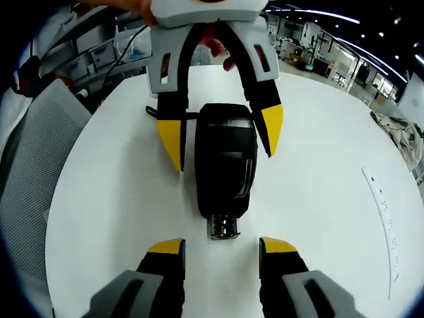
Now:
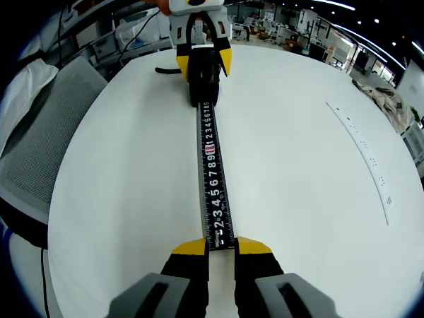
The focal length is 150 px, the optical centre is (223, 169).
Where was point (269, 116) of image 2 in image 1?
[309, 224]
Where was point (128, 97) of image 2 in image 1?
[107, 160]
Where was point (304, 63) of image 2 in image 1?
[328, 97]
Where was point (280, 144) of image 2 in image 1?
hidden
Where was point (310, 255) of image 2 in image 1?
out of view
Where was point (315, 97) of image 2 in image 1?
[352, 164]
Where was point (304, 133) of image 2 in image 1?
[342, 241]
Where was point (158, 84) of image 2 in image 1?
[148, 142]
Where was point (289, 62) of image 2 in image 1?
[315, 98]
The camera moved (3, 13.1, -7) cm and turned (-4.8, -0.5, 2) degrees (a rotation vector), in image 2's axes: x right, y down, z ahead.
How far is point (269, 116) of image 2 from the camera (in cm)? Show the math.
Same point in image 1: (309, 224)
Lens distortion: too large to triangulate
Depth by eye ~ 21.6 cm
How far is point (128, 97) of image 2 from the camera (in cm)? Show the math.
Same point in image 1: (107, 160)
Lens distortion: too large to triangulate
Depth by eye ~ 24.4 cm
